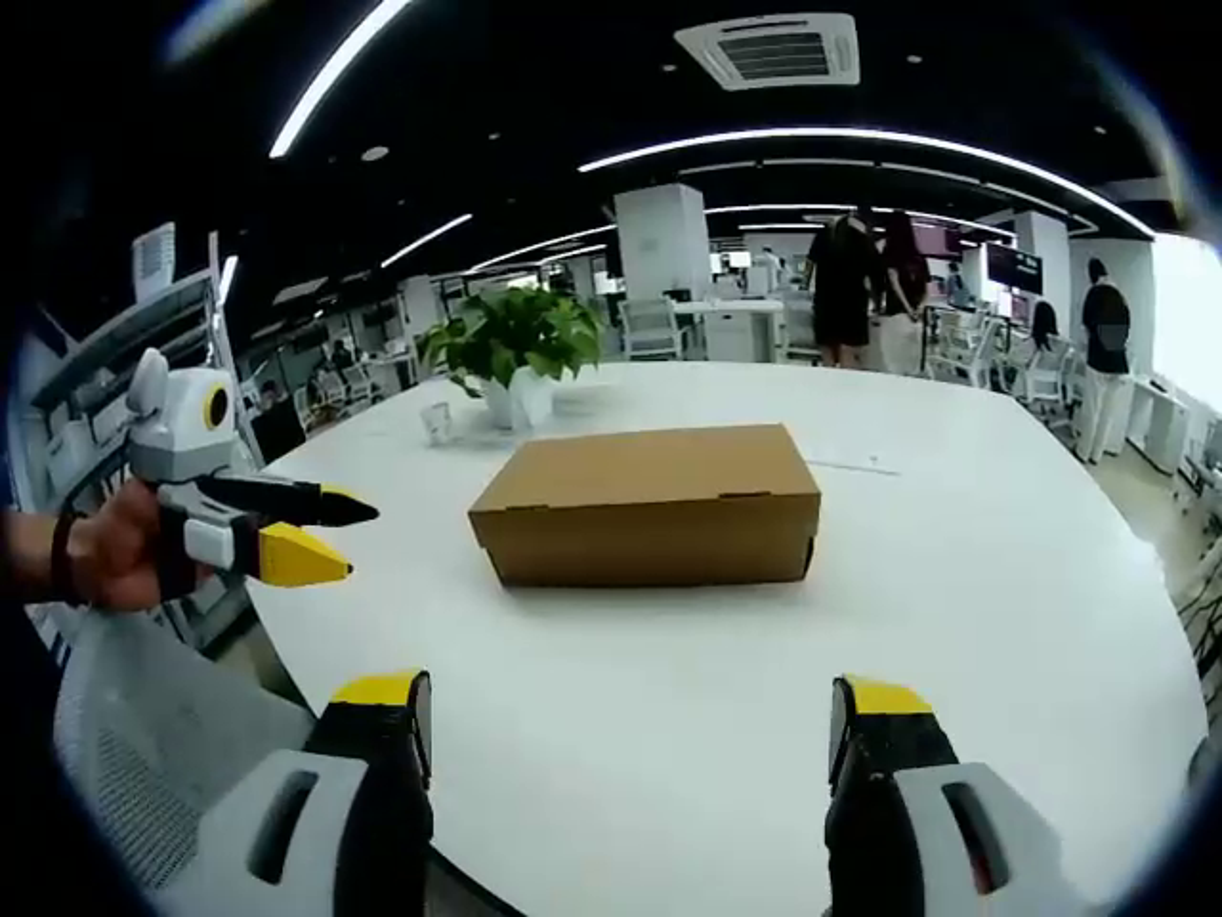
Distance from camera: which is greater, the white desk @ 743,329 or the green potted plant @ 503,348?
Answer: The white desk
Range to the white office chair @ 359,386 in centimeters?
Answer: Around 441.1 cm
